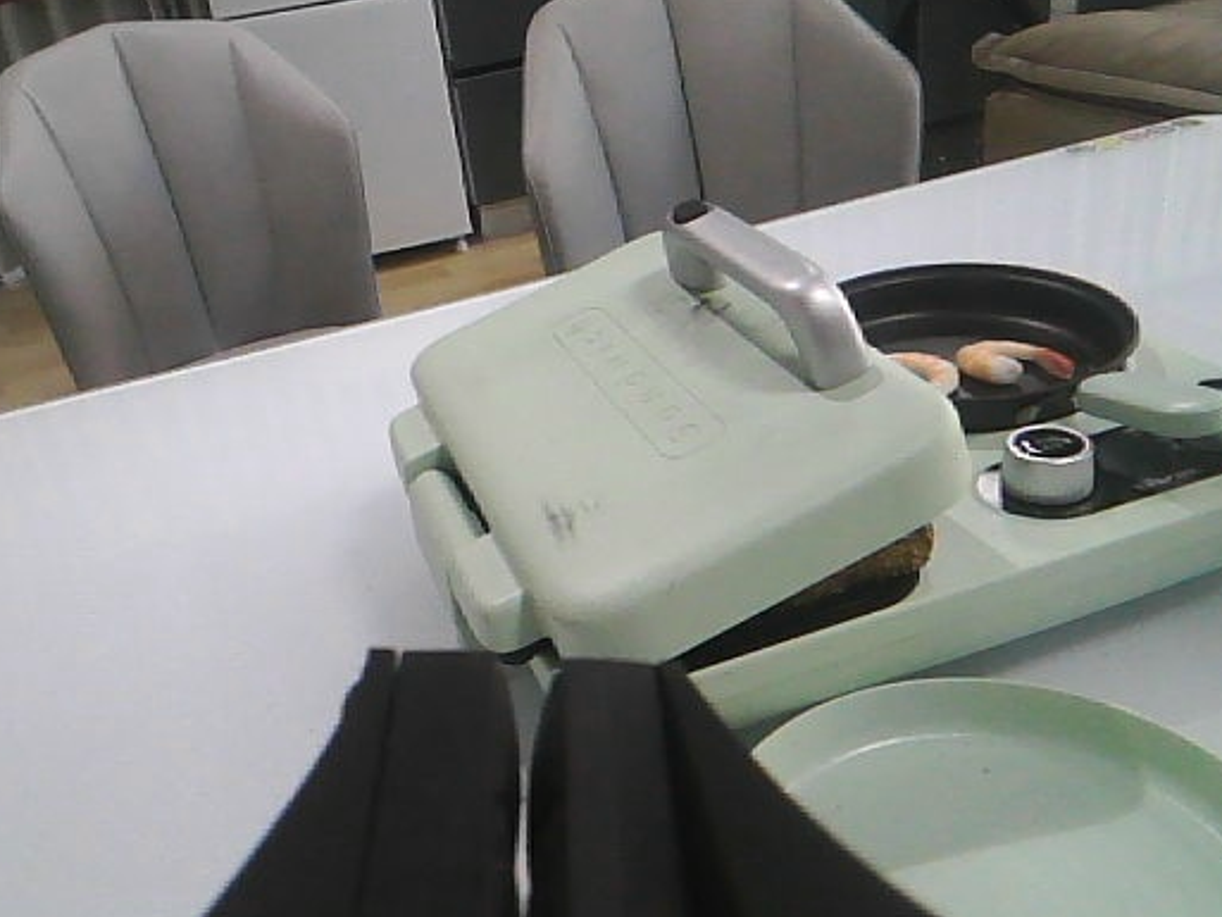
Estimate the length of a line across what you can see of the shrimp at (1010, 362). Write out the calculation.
Actual span ≈ 5.4 cm
Edges: (958, 362), (1073, 362)
Span in pixels = 1073 − 958 = 115 px
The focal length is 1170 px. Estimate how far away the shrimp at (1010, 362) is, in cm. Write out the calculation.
Depth = focal length × actual span ÷ span in pixels = 1170 × 5.4 ÷ 115 = 54.9 cm
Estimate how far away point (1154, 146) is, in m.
1.022
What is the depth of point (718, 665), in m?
0.413
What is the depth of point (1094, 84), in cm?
166.7
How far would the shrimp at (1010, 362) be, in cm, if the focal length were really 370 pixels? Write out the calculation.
Depth = focal length × actual span ÷ span in pixels = 370 × 5.4 ÷ 115 = 17.4 cm
